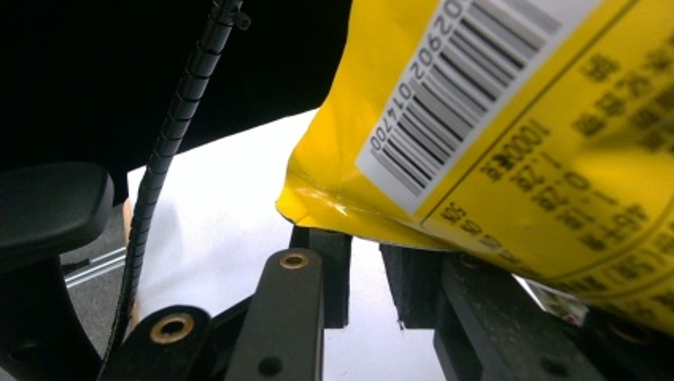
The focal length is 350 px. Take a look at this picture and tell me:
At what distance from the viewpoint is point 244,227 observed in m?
0.286

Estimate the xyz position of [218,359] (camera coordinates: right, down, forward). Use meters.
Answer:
(-0.021, 0.030, 0.061)

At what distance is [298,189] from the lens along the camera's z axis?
0.266ft

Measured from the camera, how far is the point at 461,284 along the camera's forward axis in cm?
6.6

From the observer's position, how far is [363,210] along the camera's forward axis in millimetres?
73

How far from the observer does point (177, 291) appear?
250 millimetres

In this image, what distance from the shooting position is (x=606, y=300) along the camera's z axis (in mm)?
55

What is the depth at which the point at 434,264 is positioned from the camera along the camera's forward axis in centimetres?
7.7

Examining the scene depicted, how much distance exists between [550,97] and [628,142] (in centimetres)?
1.1

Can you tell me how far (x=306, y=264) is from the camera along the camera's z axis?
7.1 cm

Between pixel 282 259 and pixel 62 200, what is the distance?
0.242 metres

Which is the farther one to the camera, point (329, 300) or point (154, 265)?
point (154, 265)

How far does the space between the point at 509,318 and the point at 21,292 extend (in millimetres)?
343

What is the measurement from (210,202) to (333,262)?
0.259 metres

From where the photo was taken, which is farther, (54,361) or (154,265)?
(54,361)

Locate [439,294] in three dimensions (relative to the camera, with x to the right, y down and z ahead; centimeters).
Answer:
(2.3, 2.4, 7.8)

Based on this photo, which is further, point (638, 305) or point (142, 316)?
point (142, 316)
